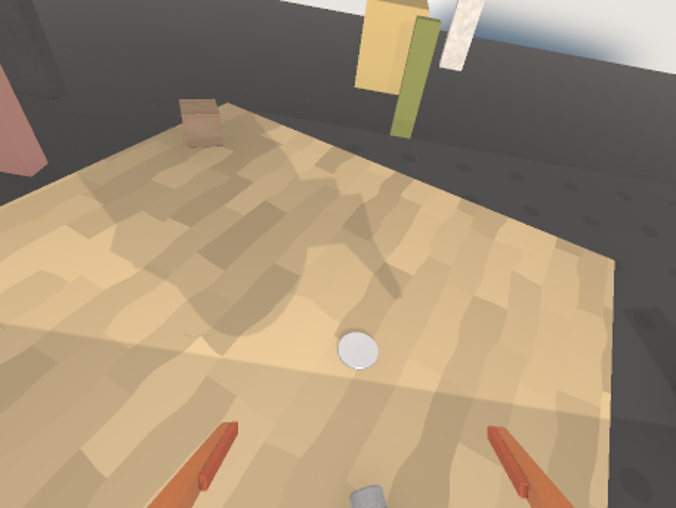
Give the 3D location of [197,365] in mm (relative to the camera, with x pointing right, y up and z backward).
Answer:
(-62, -49, -170)

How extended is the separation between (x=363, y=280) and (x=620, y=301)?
16.2 cm

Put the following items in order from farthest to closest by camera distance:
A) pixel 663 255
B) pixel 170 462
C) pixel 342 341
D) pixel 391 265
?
pixel 663 255 → pixel 391 265 → pixel 342 341 → pixel 170 462

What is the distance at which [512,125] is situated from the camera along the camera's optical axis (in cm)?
255.3

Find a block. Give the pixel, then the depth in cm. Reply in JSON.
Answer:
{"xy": [201, 123], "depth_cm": 28.1}

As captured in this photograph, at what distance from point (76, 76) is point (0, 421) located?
2749 millimetres

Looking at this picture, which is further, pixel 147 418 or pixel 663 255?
pixel 663 255

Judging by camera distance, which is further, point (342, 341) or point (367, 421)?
point (342, 341)

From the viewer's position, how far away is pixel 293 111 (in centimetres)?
229.3

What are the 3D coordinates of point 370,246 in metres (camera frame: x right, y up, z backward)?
(0.020, 0.004, -0.238)

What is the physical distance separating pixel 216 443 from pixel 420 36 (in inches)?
81.44

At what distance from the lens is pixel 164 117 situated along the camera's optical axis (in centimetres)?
206.1

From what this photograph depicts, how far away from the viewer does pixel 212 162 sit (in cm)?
28.2

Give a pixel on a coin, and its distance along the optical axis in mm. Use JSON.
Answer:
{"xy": [357, 351], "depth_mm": 181}

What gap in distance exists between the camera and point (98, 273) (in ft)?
0.654

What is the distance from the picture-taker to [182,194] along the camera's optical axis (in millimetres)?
252

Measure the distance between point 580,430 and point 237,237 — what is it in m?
0.201

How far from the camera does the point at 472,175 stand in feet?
1.035

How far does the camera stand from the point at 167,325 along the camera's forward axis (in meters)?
0.182
